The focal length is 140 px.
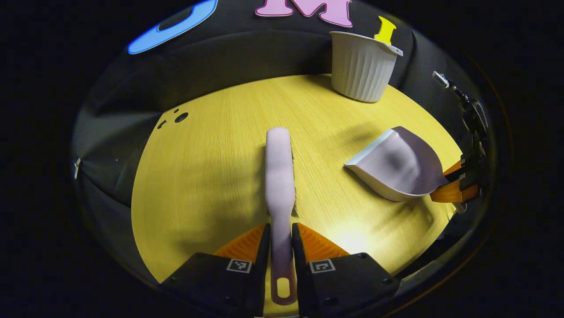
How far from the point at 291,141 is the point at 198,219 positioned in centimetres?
22.0

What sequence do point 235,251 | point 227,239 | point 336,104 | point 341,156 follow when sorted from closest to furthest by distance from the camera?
point 235,251 < point 227,239 < point 341,156 < point 336,104

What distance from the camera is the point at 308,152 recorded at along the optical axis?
238mm

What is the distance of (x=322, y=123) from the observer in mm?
279

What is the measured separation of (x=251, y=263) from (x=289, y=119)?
28.8 centimetres

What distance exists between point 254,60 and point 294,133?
1.012 ft

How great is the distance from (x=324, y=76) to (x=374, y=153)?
0.413 meters

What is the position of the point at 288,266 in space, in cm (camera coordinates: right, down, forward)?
(0.6, 10.9, 9.7)

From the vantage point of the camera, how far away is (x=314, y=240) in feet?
0.340

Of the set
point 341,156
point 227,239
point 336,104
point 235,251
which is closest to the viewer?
point 235,251

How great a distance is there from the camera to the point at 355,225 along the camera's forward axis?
0.164 metres

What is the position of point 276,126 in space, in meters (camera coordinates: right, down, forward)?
(-0.010, -0.085, 0.278)

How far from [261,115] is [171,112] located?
364mm

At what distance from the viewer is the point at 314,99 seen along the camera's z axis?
1.092 feet

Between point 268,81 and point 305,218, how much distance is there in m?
0.470

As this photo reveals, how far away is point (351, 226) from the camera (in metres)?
0.164

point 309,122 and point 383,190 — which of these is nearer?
point 383,190

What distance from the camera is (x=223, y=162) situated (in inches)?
9.21

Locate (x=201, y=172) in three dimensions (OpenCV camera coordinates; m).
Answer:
(-0.144, 0.020, 0.223)

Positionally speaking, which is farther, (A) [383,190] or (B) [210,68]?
(B) [210,68]

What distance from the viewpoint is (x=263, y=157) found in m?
0.236

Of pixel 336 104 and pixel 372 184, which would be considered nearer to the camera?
pixel 372 184

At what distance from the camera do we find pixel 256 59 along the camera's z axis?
0.311m
